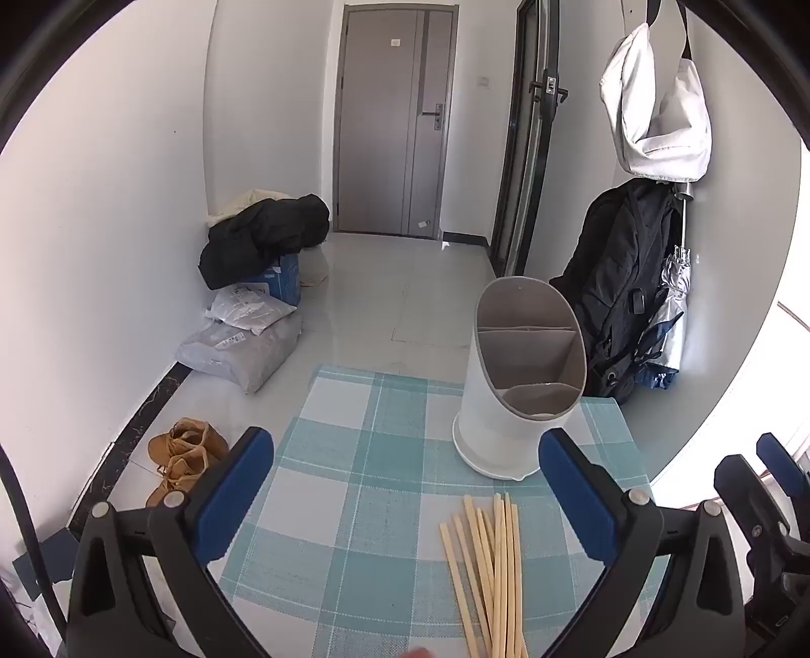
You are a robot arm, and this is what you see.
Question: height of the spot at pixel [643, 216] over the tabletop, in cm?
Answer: 27.4 centimetres

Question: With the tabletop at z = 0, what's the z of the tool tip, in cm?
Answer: 17.6 centimetres

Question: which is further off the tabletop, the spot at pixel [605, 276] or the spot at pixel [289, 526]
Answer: The spot at pixel [605, 276]

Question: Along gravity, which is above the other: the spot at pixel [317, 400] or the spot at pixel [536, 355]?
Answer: The spot at pixel [536, 355]

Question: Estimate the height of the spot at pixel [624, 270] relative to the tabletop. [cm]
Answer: 18.6 centimetres

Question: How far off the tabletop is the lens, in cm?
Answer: 27.9 centimetres

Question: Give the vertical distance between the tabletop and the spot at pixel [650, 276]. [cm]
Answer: 18.8 centimetres

